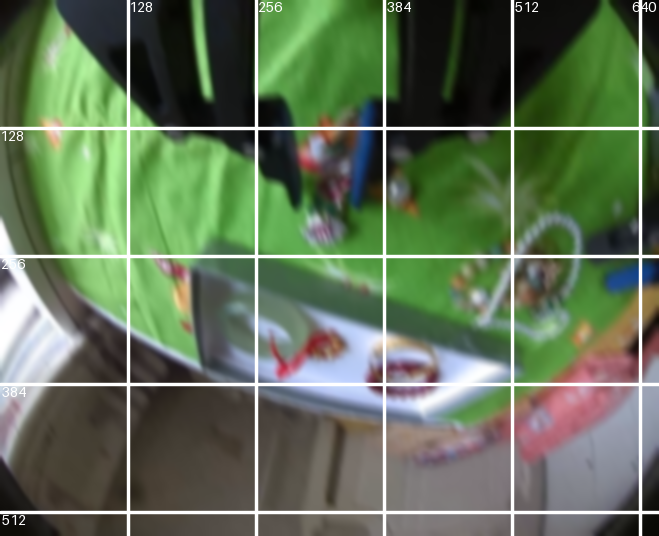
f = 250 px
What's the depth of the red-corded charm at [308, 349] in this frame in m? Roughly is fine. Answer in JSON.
{"value_m": 0.20}
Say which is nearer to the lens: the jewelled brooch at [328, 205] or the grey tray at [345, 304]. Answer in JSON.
{"value": "jewelled brooch"}
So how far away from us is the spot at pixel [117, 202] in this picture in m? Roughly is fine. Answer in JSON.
{"value_m": 0.15}
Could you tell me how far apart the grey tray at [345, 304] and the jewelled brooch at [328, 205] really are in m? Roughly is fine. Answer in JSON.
{"value_m": 0.06}
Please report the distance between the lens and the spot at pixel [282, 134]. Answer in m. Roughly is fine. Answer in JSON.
{"value_m": 0.07}
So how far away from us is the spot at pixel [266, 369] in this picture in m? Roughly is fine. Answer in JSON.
{"value_m": 0.27}
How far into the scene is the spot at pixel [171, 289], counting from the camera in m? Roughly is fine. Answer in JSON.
{"value_m": 0.21}
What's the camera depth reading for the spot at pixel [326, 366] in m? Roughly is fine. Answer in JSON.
{"value_m": 0.25}
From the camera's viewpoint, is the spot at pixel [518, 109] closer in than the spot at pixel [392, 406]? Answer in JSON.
{"value": true}
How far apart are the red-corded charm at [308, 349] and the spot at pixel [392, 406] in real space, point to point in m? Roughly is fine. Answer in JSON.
{"value_m": 0.17}
